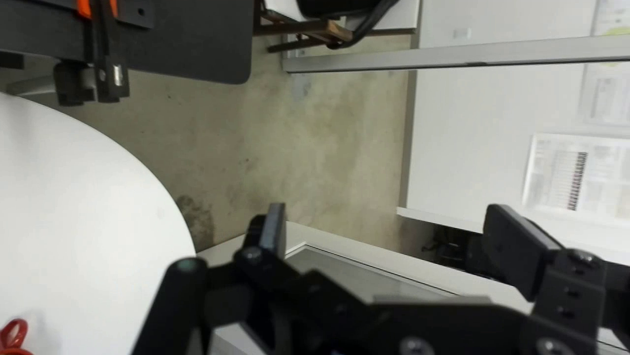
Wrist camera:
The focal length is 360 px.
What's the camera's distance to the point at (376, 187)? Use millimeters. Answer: It's 3136 mm away.
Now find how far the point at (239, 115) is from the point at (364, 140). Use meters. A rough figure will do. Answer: They're about 1.29 m apart.
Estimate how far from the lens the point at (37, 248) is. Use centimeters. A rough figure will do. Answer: It's roughly 46 cm from the lens.
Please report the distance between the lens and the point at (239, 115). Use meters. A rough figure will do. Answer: It's 1.79 m away.
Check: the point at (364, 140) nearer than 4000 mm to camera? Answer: yes
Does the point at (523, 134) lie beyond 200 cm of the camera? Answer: yes
